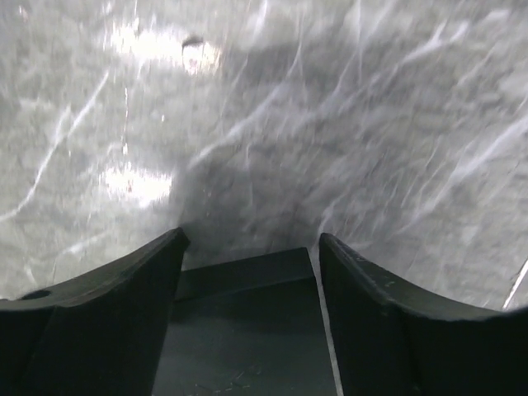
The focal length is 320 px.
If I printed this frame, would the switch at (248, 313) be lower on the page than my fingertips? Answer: yes
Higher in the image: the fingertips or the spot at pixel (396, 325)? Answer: the fingertips
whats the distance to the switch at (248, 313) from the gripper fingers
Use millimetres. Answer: 33 millimetres
